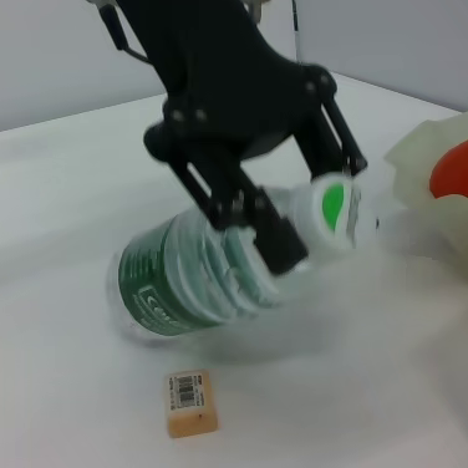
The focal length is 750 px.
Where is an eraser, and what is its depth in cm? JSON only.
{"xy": [192, 415], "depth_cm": 34.1}
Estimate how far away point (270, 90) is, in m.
0.306
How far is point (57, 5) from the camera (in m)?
0.860
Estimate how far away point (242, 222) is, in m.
0.292
